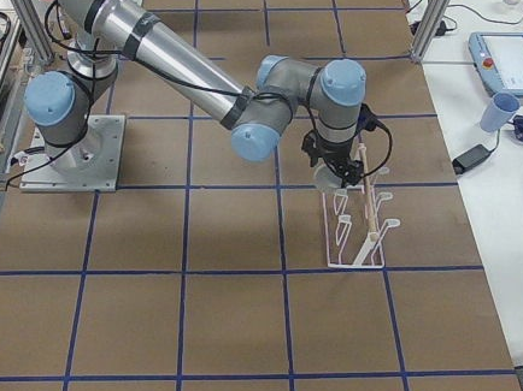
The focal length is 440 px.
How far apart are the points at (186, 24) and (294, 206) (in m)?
0.78
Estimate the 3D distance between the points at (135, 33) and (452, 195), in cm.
89.5
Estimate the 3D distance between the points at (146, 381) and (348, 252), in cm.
55.0
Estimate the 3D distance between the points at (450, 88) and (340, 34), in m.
0.40
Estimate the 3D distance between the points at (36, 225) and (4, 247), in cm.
9.0
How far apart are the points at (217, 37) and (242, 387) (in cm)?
108.4
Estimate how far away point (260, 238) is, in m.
1.10
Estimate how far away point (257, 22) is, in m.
1.51
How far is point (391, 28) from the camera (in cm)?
148.8
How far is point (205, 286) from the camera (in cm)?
104.1
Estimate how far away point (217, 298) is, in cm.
102.8
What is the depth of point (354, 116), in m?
0.81
